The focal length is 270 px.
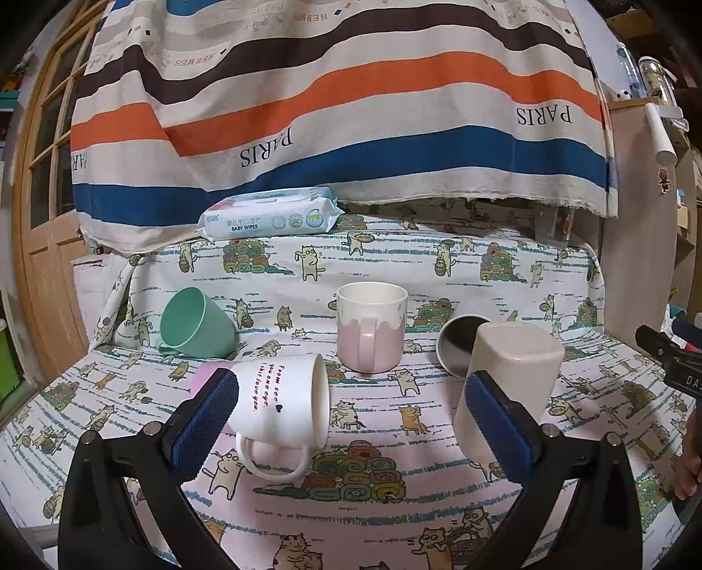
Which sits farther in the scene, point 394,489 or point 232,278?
point 232,278

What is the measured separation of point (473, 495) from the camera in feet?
0.465

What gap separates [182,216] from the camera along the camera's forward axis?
0.378 meters

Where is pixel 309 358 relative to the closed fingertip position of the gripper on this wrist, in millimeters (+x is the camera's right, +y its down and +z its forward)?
(-30, 14, 67)

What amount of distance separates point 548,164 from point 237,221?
1.720 feet

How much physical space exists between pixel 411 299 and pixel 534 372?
263 millimetres

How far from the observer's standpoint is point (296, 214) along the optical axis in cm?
35.8

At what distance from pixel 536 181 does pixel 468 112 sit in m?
0.189

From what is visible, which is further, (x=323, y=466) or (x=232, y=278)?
(x=232, y=278)

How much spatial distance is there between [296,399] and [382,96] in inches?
16.86

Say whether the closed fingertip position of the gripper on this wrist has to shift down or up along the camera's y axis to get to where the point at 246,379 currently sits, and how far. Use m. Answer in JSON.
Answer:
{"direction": "down", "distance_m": 0.029}

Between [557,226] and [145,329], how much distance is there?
765mm

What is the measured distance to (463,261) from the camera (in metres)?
0.386

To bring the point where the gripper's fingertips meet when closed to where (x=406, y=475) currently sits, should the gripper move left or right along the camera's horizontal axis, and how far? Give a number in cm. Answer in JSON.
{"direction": "right", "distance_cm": 4.4}

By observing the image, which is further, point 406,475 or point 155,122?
point 155,122

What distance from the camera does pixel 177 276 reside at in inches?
14.67

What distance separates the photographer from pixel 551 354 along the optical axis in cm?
14.5

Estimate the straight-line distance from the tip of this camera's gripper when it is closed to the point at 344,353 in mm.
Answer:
189

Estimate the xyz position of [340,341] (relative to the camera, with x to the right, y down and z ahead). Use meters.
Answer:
(-0.011, 0.057, 0.318)

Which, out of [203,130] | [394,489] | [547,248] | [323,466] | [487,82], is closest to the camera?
[394,489]

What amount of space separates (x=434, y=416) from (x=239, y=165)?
0.480m

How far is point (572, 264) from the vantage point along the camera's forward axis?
1.329 ft

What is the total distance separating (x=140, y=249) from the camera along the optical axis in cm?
33.5

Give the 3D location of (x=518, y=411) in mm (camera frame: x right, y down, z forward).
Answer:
(56, 39, 70)

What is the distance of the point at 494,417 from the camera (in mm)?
77

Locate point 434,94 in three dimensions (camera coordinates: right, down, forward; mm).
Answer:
(132, -310, 324)

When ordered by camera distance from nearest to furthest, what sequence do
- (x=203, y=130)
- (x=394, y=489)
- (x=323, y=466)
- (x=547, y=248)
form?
(x=394, y=489)
(x=323, y=466)
(x=203, y=130)
(x=547, y=248)
